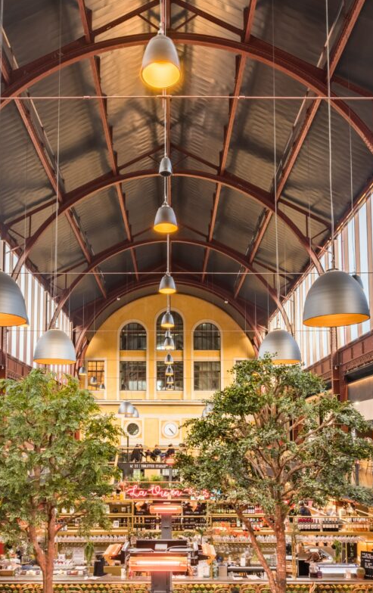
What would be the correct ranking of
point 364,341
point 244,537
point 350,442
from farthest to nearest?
point 364,341 → point 244,537 → point 350,442

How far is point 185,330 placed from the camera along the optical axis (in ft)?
119

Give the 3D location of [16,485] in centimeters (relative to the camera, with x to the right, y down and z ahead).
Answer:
(-205, 228, 880)

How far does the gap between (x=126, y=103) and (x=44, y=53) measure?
14.6ft

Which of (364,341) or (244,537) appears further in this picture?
(364,341)

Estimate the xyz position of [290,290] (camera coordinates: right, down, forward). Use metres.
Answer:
(3.94, -0.22, 27.50)

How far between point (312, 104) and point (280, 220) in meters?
7.70

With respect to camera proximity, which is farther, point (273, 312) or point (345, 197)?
point (273, 312)

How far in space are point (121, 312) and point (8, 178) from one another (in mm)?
18995

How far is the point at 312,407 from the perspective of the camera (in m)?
8.77

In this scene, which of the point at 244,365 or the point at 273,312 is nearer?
the point at 244,365

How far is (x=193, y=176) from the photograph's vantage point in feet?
68.5

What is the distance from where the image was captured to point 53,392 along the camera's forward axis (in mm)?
10026

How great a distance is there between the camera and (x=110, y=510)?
20.3m

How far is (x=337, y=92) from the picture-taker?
13.5 metres

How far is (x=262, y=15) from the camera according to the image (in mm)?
12795

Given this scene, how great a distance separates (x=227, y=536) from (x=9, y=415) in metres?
7.66

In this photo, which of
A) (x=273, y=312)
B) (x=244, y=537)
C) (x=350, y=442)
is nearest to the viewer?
(x=350, y=442)

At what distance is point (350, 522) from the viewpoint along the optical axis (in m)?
15.5

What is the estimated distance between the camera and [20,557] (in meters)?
14.7

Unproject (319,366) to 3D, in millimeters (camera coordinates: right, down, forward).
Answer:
(4279, 2243, 23555)

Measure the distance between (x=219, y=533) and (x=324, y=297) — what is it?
382 inches

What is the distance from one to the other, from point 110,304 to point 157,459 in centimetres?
997
